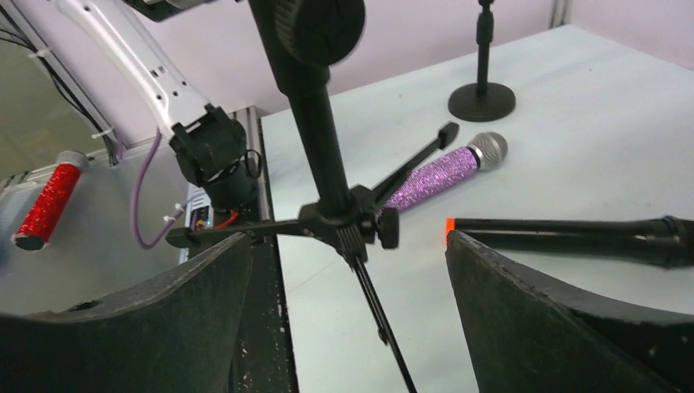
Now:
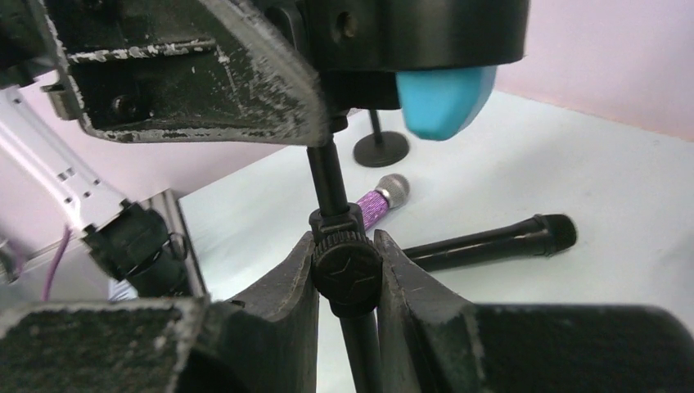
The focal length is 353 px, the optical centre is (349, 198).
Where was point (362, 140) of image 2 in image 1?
[461, 88]
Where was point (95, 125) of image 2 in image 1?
moved
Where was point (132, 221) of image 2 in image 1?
[216, 125]
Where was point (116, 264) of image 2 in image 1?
[199, 166]
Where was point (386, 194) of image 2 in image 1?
[479, 153]
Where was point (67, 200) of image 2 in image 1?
[158, 96]
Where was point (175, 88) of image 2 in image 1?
moved
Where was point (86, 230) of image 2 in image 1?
[173, 128]
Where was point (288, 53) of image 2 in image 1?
out of view
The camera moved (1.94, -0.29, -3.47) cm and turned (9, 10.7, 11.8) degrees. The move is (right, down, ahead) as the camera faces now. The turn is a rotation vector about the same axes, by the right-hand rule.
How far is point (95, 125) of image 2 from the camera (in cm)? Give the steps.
Same point in image 1: it moved, so can't triangulate
Depth ≈ 10.4 cm
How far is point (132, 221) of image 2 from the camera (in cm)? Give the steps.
Same point in image 1: (216, 125)
Lens distortion: small
With the camera's turn undone = (216, 125) rotated by (-9, -10.7, -11.8) degrees = (129, 215)
Parallax in y = 215 - 221 = -6 px, too small to triangulate
Depth ≈ 43.7 cm
